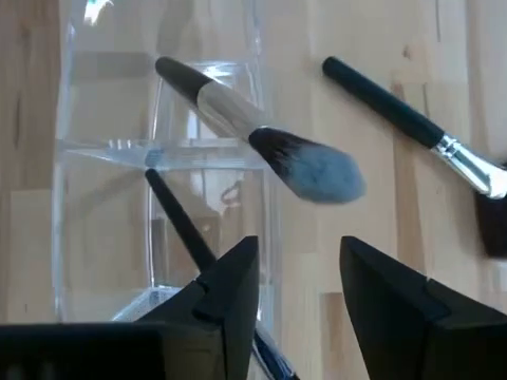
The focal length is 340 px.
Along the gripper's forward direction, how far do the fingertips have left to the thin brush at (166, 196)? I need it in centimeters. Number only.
7.5

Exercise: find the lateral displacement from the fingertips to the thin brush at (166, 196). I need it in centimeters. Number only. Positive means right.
-6.7

